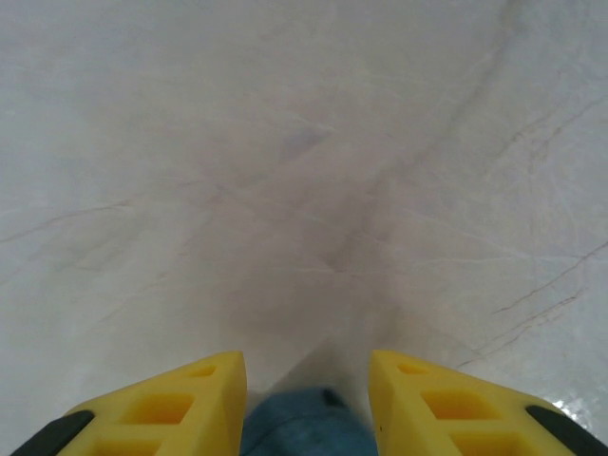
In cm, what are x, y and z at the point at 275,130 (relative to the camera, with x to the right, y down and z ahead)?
(-0.7, -2.8, 10.4)

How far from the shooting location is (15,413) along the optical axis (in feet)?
0.375

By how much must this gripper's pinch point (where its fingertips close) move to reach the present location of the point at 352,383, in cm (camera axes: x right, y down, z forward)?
(1.4, 0.8, 1.2)

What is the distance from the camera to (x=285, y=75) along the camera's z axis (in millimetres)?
103

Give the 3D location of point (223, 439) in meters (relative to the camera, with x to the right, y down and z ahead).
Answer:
(-0.015, 0.041, 0.073)

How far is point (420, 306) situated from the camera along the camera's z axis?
10.2cm

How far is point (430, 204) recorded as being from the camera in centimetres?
10.1

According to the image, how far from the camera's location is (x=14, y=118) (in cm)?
11.1

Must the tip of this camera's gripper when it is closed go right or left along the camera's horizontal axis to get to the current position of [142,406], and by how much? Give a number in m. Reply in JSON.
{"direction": "left", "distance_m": 0.031}

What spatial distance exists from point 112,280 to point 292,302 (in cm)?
5.4

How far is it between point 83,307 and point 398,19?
12.2 centimetres

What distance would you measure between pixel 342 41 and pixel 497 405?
0.304 feet

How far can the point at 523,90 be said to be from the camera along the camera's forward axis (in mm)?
98

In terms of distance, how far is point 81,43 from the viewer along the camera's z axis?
0.356 ft

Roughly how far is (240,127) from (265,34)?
27 mm

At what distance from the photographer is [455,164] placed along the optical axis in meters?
0.100

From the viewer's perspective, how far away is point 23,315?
11.3 centimetres

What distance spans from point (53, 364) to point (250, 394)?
0.201 feet

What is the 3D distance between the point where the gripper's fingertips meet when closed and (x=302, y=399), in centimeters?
1.8

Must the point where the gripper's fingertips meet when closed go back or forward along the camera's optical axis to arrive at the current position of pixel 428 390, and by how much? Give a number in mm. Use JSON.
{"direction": "back", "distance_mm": 24}

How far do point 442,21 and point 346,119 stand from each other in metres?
0.036

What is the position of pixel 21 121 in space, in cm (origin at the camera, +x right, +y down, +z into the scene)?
(-8.4, -3.3, 11.1)
